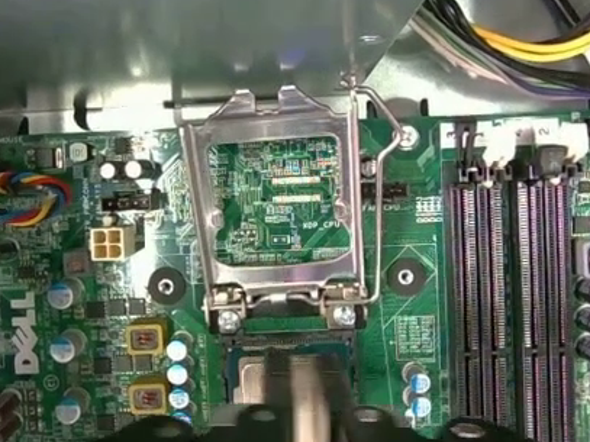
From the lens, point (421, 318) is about 18.2 centimeters away.
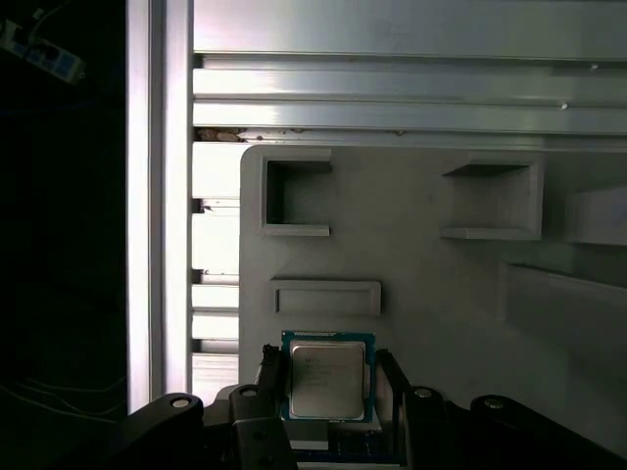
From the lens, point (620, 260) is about 21.0 centimeters away.
